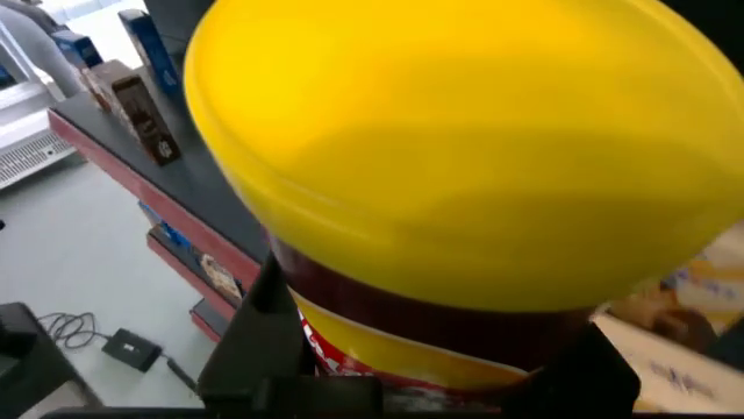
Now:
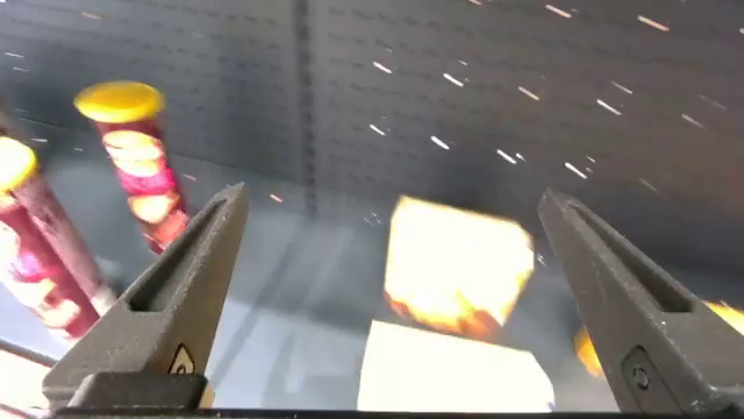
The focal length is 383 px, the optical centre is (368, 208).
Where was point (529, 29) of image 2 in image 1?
out of view
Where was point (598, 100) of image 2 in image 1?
out of view
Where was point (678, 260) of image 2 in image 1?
out of view
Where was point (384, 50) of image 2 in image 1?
out of view
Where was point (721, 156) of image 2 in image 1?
out of view
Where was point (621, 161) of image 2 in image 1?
out of view
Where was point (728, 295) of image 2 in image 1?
out of view
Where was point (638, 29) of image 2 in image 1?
out of view
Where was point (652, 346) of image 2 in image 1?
on the gripper
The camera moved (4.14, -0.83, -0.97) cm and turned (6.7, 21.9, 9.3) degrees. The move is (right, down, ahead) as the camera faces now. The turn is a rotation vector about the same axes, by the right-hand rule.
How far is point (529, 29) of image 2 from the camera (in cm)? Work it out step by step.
In image 1: out of view, so can't triangulate
Estimated depth ≈ 39.0 cm
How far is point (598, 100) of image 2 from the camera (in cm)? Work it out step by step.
In image 1: out of view, so can't triangulate
Estimated depth ≈ 41.6 cm
